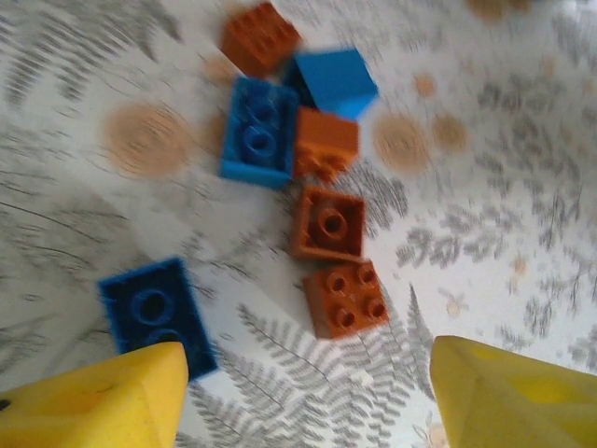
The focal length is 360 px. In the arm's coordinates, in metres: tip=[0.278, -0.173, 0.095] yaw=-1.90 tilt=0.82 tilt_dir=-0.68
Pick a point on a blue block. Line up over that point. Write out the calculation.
Blue block: at (147, 299)
Spot straight below the gripper: (247, 350)
Error right in the picture ≈ -0.044 m
Error up in the picture ≈ 0.020 m
Picture right, in the arm's axes = (cos(yaw), sin(yaw)) = (cos(-1.90), sin(-1.90)) = (-0.323, -0.946)
Picture up, in the arm's axes = (-sin(yaw), cos(yaw)) = (0.946, -0.323)
Move = error right × picture right + error up × picture up = -0.044 × (-0.323, -0.946) + 0.020 × (0.946, -0.323) = (0.033, 0.035) m
New position = tip + move = (0.278, -0.173) + (0.033, 0.035) = (0.311, -0.138) m
Length of the move = √(0.033² + 0.035²) = 0.048 m
Lined up before moving (within 0.02 m)? 0.048 ≥ 0.02, so no
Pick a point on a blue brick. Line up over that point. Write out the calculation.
Blue brick: at (332, 83)
Spot straight below the gripper: (247, 350)
Error right in the picture ≈ 0.032 m
Error up in the picture ≈ 0.127 m
Picture right, in the arm's axes = (cos(yaw), sin(yaw)) = (cos(-1.90), sin(-1.90)) = (-0.323, -0.946)
Picture up, in the arm's axes = (-sin(yaw), cos(yaw)) = (0.946, -0.323)
Move = error right × picture right + error up × picture up = 0.032 × (-0.323, -0.946) + 0.127 × (0.946, -0.323) = (0.110, -0.071) m
New position = tip + move = (0.278, -0.173) + (0.110, -0.071) = (0.388, -0.244) m
Length of the move = √(0.110² + (-0.071)²) = 0.131 m
Lined up before moving (within 0.02 m)? 0.131 ≥ 0.02, so no
